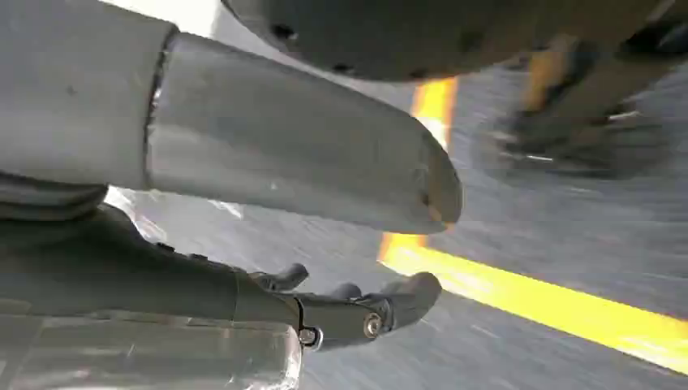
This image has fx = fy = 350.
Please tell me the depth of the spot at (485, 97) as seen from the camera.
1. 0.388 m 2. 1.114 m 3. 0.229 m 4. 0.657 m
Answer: 4. 0.657 m
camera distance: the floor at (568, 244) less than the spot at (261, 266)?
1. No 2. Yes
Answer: 2. Yes
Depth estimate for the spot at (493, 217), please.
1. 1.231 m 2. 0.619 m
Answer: 2. 0.619 m
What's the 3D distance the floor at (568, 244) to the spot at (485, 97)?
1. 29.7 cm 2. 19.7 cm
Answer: 1. 29.7 cm
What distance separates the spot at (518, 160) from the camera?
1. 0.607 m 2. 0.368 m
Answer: 1. 0.607 m
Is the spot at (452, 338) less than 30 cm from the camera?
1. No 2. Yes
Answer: 1. No
